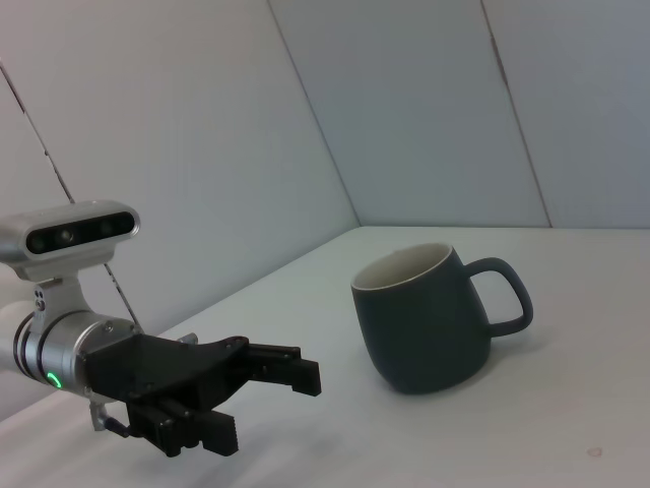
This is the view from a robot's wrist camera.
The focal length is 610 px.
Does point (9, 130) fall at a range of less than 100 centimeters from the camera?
yes

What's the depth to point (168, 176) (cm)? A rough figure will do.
roughly 84 centimeters

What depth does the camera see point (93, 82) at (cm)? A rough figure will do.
roughly 78 centimeters

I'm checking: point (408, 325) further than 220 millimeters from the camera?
yes

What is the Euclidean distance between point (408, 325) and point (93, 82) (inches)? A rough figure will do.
roughly 22 inches

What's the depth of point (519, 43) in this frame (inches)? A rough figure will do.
roughly 23 inches

